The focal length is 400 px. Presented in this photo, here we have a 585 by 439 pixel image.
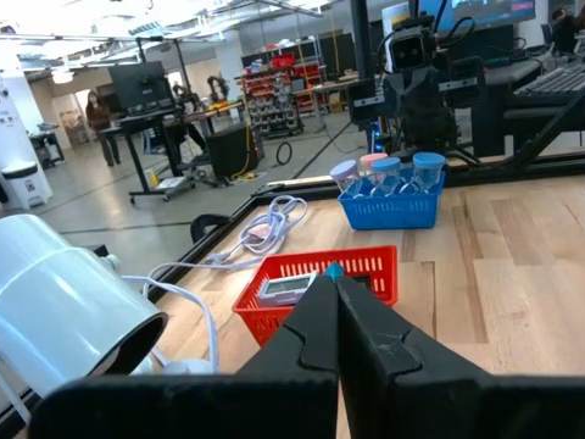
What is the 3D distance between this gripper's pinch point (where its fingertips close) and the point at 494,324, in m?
0.31

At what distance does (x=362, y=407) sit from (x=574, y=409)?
48 millimetres

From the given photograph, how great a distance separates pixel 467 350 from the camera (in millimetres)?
335

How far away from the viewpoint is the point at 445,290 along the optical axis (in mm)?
425

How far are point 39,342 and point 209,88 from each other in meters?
5.19

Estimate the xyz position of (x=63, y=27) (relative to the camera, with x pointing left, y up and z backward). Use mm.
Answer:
(2706, 2276, -4719)

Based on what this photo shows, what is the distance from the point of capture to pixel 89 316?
11.80 inches

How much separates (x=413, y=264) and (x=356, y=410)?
436mm

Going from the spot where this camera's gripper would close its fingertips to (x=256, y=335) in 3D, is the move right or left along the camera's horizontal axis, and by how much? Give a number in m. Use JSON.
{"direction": "left", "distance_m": 0.047}

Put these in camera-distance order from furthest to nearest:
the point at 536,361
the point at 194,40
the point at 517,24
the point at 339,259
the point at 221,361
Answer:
the point at 194,40 → the point at 517,24 → the point at 339,259 → the point at 221,361 → the point at 536,361

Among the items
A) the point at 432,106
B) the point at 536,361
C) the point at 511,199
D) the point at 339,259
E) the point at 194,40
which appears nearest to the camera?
the point at 536,361

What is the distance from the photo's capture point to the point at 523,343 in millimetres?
328

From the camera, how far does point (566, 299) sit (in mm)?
367

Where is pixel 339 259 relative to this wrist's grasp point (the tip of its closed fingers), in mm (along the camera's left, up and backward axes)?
(-40, -24, -330)

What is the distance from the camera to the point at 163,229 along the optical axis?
346.1 centimetres

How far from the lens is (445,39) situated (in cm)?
97.6

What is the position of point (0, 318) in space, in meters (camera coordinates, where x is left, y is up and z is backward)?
(0.215, -0.073, -0.293)

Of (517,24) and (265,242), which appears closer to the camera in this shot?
(265,242)

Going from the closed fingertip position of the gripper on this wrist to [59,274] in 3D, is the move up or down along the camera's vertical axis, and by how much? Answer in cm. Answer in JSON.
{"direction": "down", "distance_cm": 2.3}

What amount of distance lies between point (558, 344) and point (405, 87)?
36.6 centimetres

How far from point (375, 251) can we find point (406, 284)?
6.4 cm

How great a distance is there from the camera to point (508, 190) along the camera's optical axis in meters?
0.65

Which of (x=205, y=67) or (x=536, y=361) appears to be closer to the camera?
(x=536, y=361)

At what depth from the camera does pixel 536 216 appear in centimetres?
54.0

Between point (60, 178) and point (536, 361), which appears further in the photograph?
point (60, 178)

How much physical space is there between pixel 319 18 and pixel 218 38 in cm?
131.6

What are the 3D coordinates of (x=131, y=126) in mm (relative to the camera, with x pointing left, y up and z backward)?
(1520, 880, -3755)
